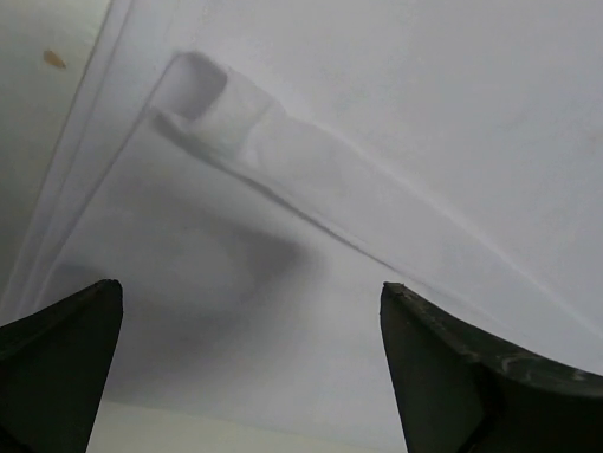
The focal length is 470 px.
> Pixel (54, 344) is how far from pixel (221, 408)?
[A] 0.06 m
[B] 0.12 m
[B] 0.12 m
> Pixel (326, 104) is how far from pixel (273, 193)?
[A] 0.16 m
[B] 0.06 m
[C] 0.04 m
[D] 0.10 m
[C] 0.04 m
> Pixel (148, 34) is how far from pixel (583, 62)?
[A] 0.12 m
[B] 0.18 m
[C] 0.07 m
[D] 0.29 m
[B] 0.18 m
> Of the two, pixel (54, 344) and pixel (341, 2), which is closest to the camera?
[A] pixel (54, 344)
[B] pixel (341, 2)
[A] pixel (54, 344)
> Find the distance between pixel (326, 104) and the camera.
[A] 0.03 m
[B] 0.06 m
[C] 0.10 m
[D] 0.17 m
[D] 0.17 m
> Quick one: depth of pixel (148, 34)?
[A] 0.03 m
[B] 0.13 m
[C] 0.07 m
[B] 0.13 m
